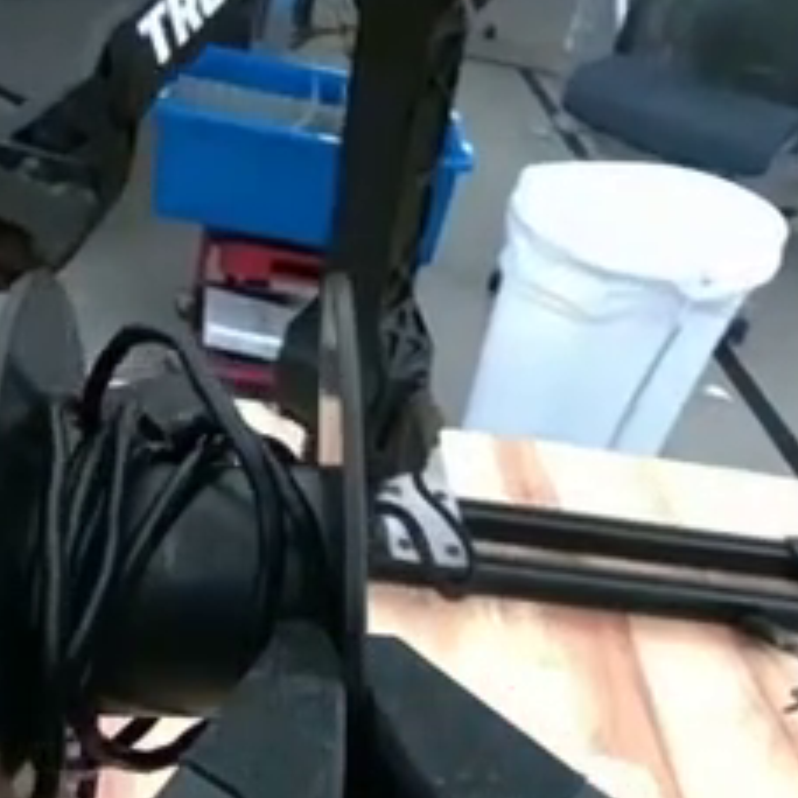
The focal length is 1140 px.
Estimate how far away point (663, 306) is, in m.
1.73
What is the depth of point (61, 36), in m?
0.33
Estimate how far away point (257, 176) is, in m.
2.02
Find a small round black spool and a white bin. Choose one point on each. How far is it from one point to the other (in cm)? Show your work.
Small round black spool: pixel (36, 372), depth ~ 12.7 cm
White bin: pixel (642, 250), depth ~ 172.6 cm
Offset across the image ~ 72.3 cm
Depth offset = 172.6 - 12.7 = 159.9 cm
Distance = sqrt(offset across the image**2 + depth offset**2) = sqrt(72.3**2 + 159.9**2) = 175.5 cm
